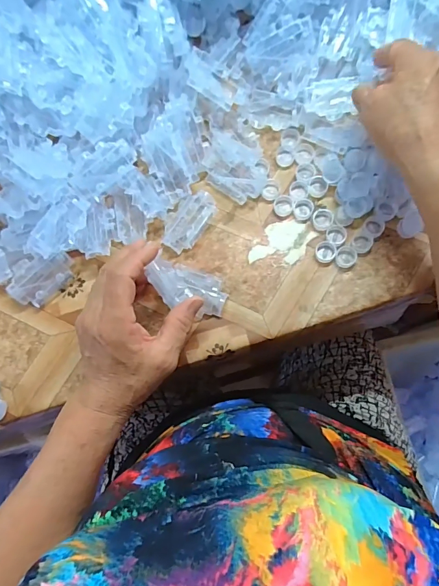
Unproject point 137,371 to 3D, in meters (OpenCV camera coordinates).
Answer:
(-0.069, 0.067, 0.311)

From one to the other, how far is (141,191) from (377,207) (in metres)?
0.239

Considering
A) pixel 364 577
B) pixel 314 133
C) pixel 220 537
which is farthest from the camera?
pixel 314 133

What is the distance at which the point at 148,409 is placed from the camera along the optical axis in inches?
20.48

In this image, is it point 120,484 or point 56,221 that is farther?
point 56,221

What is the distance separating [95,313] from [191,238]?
13.0 centimetres

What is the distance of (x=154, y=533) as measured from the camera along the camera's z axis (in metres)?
0.210

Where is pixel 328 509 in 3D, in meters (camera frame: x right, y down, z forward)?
(0.062, 0.123, 0.196)

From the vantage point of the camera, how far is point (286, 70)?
1.411ft

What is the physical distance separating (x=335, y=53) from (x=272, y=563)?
0.476 meters

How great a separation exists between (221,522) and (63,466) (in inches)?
6.34

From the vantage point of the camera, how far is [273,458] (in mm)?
281

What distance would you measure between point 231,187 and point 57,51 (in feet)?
0.692

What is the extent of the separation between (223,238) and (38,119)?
0.223m

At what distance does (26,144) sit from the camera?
409mm

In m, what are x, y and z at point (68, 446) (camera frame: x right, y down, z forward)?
(-0.127, 0.130, 0.304)

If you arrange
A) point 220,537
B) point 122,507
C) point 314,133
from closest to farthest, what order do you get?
point 220,537
point 122,507
point 314,133

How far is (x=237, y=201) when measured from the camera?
415mm

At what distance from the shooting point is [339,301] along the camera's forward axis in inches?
14.54

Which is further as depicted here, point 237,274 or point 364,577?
point 237,274

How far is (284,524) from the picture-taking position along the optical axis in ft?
0.631

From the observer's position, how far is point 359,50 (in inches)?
16.85

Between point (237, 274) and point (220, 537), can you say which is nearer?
point (220, 537)
